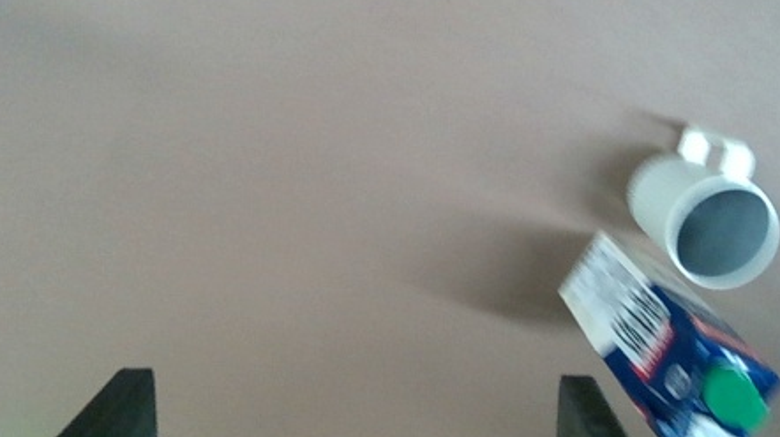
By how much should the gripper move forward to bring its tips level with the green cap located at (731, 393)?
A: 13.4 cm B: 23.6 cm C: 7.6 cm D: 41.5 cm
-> B
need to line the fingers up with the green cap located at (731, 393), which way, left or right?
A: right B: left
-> A
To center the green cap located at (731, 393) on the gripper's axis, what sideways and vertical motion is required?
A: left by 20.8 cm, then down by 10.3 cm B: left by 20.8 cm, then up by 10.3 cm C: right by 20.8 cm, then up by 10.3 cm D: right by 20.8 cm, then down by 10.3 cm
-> D
